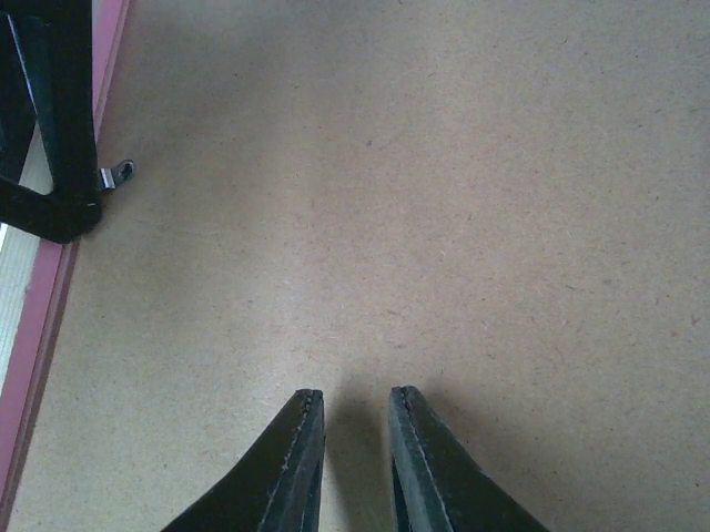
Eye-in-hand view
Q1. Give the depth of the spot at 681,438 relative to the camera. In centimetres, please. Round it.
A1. Roughly 8 centimetres from the viewpoint.

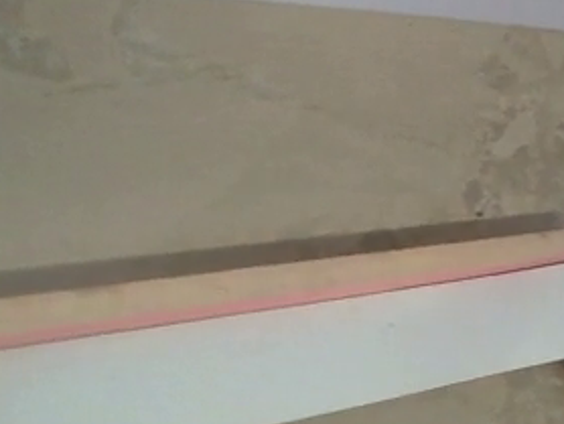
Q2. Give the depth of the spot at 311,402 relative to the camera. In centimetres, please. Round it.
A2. Roughly 34 centimetres from the viewpoint.

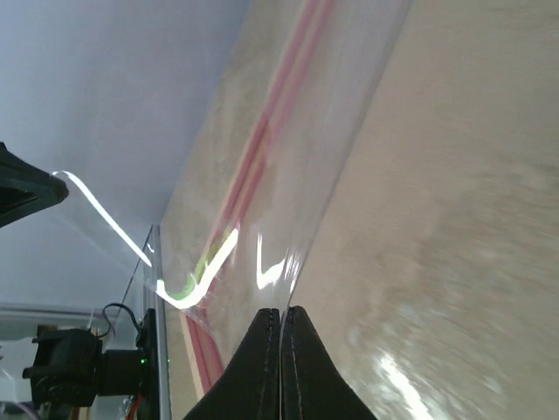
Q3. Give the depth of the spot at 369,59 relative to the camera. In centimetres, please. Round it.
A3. Roughly 24 centimetres from the viewpoint.

